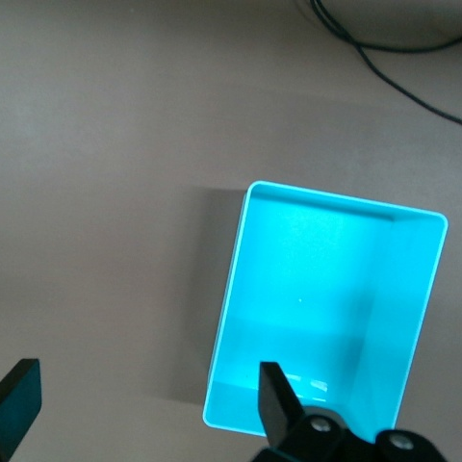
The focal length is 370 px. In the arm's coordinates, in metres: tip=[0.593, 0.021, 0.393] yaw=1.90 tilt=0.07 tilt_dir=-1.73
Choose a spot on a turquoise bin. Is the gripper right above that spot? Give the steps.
Turquoise bin: pixel (332, 273)
Where the gripper would land: (183, 251)
Gap right in the picture ≈ 0.215 m
Gap up in the picture ≈ -0.035 m
Picture right, in the arm's axes = (cos(yaw), sin(yaw)) = (cos(1.90), sin(1.90)) = (-0.323, 0.946)
Picture up, in the arm's axes = (-sin(yaw), cos(yaw)) = (-0.946, -0.323)
Move = gap right × picture right + gap up × picture up = 0.215 × (-0.323, 0.946) + (-0.035) × (-0.946, -0.323) = (-0.036, 0.215) m
Target = tip + move = (0.593, 0.021) + (-0.036, 0.215) = (0.557, 0.236) m
Distance to move = √((-0.036)² + 0.215²) = 0.218 m
Lined up (within 0.02 m)? 0.218 ≥ 0.02, so no
